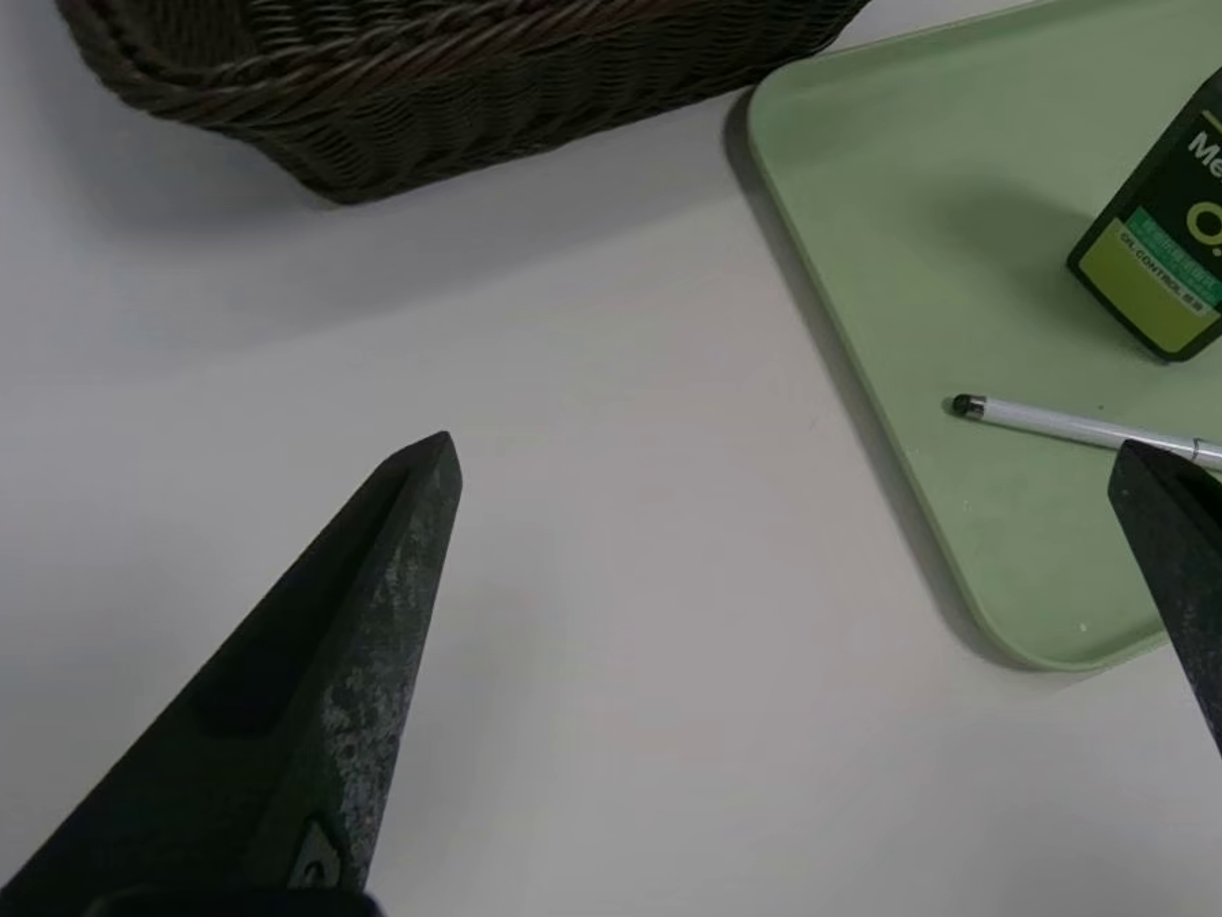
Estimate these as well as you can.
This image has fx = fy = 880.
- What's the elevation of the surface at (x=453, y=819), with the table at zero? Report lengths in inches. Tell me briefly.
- Its height is 0.0 inches.
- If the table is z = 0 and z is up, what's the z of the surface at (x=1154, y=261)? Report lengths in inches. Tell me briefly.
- Its height is 1.6 inches.
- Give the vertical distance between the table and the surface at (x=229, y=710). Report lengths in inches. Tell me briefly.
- It's 8.6 inches up.
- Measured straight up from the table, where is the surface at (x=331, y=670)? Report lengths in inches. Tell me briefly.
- Its height is 8.5 inches.
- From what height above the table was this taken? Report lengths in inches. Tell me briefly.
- The camera is at 11.7 inches.
